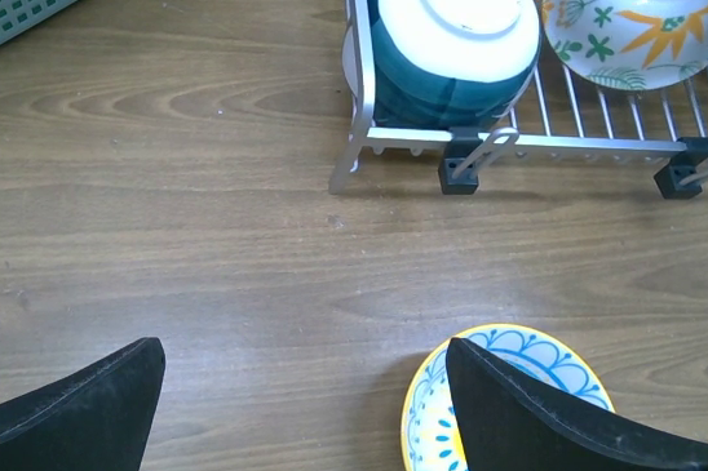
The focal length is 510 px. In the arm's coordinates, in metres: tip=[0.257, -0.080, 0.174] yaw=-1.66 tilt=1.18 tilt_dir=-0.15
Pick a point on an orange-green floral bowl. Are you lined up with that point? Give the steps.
Orange-green floral bowl: pixel (629, 30)
Spot straight below the gripper: (272, 398)
Error right in the picture ~ 0.204 m
Error up in the picture ~ 0.213 m
Picture right, in the arm's axes = (cos(yaw), sin(yaw)) = (cos(-1.66), sin(-1.66)) = (-0.089, -0.996)
Picture up, in the arm's axes = (-sin(yaw), cos(yaw)) = (0.996, -0.089)
Move = error right * picture right + error up * picture up = 0.204 * (-0.089, -0.996) + 0.213 * (0.996, -0.089) = (0.194, -0.222) m
New position = tip + move = (0.257, -0.080) + (0.194, -0.222) = (0.451, -0.302) m
Distance to move = sqrt(0.194**2 + (-0.222)**2) = 0.295 m
Lined up (within 0.02 m)? 0.295 >= 0.02, so no
